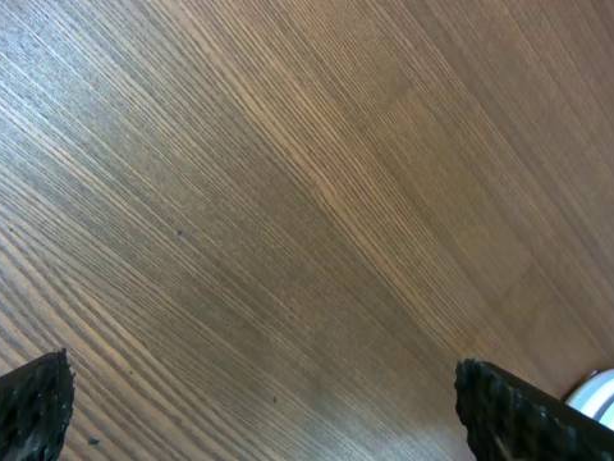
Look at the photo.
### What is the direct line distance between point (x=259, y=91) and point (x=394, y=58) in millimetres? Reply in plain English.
Looks like 93 millimeters.

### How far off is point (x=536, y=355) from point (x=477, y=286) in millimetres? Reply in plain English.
It's about 83 millimeters.

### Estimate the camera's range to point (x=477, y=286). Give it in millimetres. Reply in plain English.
The camera is 296 millimeters from point (x=477, y=286).

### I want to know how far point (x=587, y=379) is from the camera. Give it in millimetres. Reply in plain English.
About 342 millimeters from the camera.

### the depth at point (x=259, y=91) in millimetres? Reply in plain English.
Around 223 millimeters.

